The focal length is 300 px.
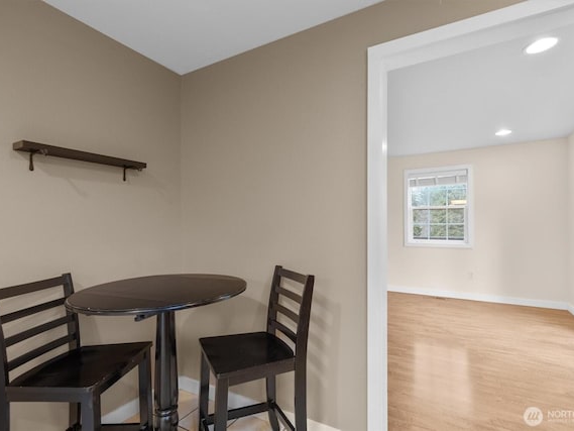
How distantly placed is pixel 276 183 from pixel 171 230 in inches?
37.1

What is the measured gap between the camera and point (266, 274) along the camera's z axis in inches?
78.9

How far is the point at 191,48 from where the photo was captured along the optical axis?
207cm

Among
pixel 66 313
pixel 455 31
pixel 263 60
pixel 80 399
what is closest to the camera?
pixel 80 399

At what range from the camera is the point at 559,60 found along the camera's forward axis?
225cm

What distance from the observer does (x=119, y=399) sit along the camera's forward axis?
197 cm

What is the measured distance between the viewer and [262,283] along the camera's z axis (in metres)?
2.03

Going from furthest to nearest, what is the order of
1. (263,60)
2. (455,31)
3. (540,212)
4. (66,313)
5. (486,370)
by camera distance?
(540,212), (486,370), (263,60), (66,313), (455,31)

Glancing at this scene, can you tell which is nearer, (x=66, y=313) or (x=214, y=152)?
(x=66, y=313)

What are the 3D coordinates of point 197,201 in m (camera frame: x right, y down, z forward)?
(-0.68, -0.11, 2.33)

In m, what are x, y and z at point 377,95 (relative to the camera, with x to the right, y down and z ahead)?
(0.49, -0.64, 1.62)

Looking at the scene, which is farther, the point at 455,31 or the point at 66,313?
the point at 66,313

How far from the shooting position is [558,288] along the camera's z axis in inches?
172

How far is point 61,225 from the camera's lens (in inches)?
67.8

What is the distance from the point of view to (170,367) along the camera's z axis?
1.45 m

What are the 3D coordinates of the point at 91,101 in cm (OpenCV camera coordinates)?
(-118, -69, 186)

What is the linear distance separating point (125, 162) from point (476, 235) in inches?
203

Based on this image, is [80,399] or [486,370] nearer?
[80,399]

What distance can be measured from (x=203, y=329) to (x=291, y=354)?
1021 mm

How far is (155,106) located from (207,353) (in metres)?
1.74

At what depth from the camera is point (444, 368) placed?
2624 millimetres

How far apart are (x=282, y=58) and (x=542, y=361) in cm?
342

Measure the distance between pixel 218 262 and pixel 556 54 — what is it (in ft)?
9.48
